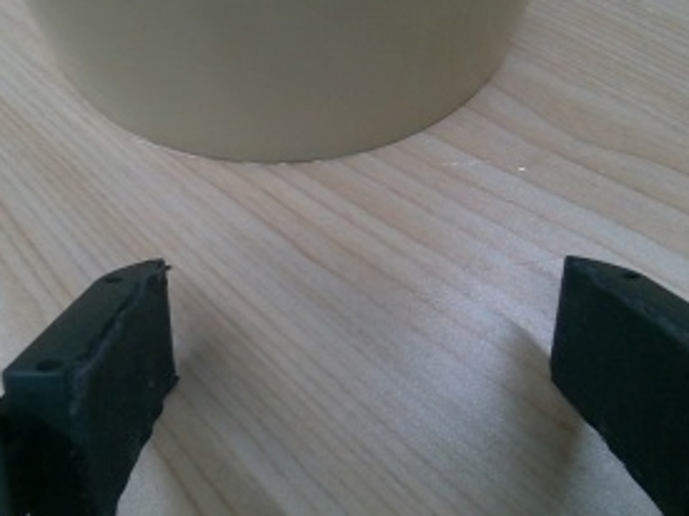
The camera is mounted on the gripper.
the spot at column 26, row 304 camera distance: 11 cm.
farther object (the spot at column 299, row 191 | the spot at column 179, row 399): The spot at column 299, row 191.
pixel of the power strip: No power strip in view.
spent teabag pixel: No spent teabag in this image.
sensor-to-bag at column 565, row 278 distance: Not visible.
